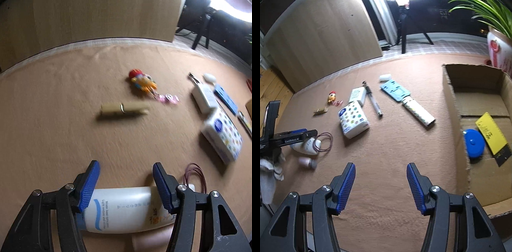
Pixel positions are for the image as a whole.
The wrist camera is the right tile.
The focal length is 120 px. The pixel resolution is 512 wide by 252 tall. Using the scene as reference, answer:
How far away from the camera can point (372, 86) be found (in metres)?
0.320

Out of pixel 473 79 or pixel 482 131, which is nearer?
pixel 482 131

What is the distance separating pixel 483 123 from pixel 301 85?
2.527 ft

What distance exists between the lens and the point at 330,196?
66mm

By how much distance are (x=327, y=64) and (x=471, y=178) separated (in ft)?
2.008

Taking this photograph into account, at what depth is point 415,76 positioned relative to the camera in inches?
11.52

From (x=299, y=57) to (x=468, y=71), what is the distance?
0.654 m

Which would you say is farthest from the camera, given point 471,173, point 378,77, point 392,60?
point 392,60

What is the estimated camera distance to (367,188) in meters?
0.184

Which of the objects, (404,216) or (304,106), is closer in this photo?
(404,216)

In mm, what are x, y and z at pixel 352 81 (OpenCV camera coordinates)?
(-108, -149, 367)

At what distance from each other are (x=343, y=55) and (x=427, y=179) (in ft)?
1.676

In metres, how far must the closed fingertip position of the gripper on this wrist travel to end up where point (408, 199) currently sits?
0.085

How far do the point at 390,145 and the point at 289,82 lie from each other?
70.4 cm

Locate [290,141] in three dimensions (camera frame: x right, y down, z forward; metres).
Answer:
(-0.201, 0.028, 0.190)

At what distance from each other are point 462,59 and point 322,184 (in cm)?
52.5

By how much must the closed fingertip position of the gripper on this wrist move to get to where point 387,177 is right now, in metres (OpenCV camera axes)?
(0.008, 0.039, 0.060)

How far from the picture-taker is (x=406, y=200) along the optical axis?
157 mm

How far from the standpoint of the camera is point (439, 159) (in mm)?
176

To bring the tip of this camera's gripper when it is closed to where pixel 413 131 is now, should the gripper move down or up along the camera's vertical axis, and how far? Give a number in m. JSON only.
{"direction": "up", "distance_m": 0.035}

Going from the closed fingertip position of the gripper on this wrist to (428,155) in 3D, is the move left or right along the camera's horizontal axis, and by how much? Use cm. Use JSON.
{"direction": "right", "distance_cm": 7.6}

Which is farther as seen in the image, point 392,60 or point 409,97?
point 392,60

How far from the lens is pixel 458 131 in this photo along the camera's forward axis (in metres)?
0.146

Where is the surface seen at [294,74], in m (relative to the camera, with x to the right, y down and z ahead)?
(-0.489, -0.292, 0.461)

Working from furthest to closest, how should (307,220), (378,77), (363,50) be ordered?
(363,50)
(378,77)
(307,220)

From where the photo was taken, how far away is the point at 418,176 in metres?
0.090

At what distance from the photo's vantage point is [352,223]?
6.04 inches
